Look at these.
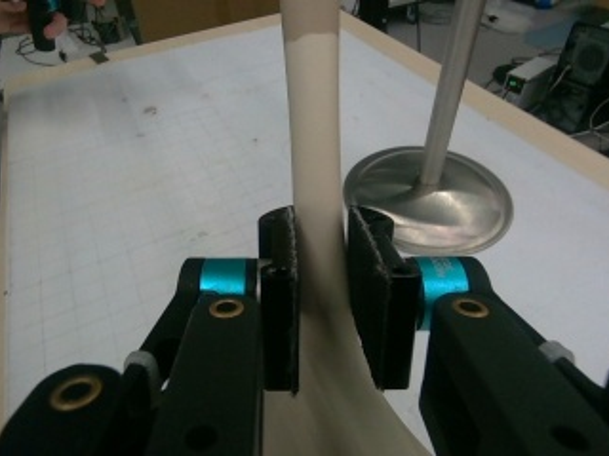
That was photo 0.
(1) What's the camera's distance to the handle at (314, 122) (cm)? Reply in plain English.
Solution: Its depth is about 9.7 cm.
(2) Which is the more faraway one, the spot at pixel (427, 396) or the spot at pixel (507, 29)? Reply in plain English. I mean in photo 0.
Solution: The spot at pixel (507, 29) is the more distant one.
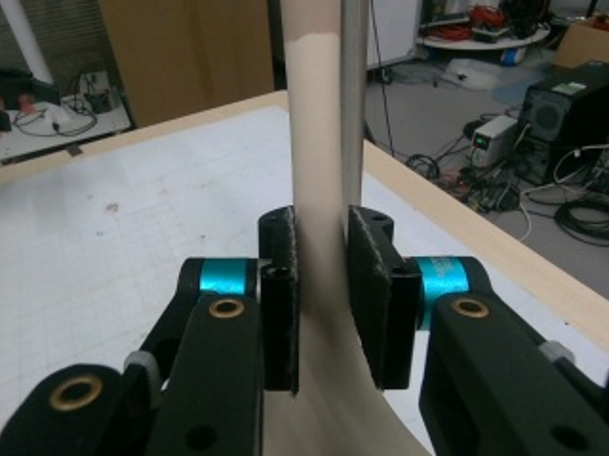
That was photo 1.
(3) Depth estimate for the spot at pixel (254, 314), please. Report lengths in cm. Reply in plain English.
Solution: About 6.2 cm.
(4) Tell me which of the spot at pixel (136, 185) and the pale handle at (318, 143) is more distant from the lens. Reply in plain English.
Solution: The farther one is the spot at pixel (136, 185).
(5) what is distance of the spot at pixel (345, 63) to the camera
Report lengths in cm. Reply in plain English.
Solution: About 27.1 cm from the camera.
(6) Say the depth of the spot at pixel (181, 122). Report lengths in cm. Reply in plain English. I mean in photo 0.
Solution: The depth is 48.5 cm.
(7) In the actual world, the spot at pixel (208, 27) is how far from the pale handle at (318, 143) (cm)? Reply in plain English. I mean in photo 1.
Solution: Best guess: 205.0 cm.
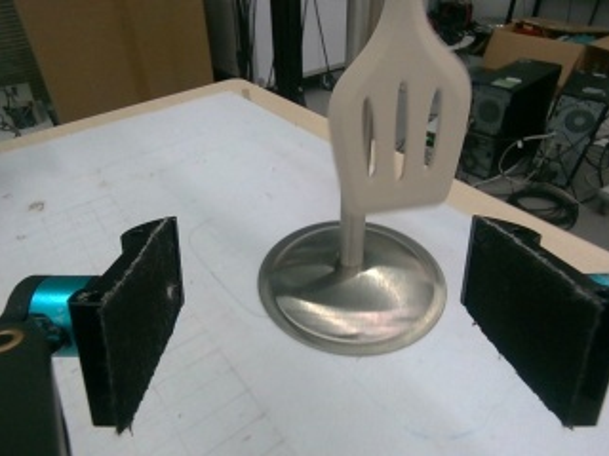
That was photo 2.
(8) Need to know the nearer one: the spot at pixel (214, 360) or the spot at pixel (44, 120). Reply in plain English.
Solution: Closer: the spot at pixel (214, 360)
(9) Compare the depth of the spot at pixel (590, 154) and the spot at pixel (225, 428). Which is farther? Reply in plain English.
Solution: The spot at pixel (590, 154) is the farther one.
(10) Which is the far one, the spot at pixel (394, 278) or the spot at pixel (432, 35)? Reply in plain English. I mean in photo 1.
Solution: Looks like the spot at pixel (432, 35).
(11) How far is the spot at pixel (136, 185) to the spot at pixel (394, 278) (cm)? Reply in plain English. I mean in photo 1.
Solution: Close to 58.9 cm.
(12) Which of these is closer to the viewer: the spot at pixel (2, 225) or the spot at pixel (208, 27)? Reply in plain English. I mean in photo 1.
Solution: The spot at pixel (2, 225) is in front.
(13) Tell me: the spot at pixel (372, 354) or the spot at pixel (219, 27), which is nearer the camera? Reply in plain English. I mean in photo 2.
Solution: It looks like the spot at pixel (372, 354) is nearer.
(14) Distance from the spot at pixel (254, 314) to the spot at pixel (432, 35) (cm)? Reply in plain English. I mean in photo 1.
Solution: Around 300.5 cm.
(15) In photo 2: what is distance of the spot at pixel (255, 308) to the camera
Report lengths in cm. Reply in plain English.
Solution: Roughly 31.3 cm from the viewpoint.
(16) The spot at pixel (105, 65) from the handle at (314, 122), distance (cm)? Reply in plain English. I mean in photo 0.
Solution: Roughly 63.6 cm.
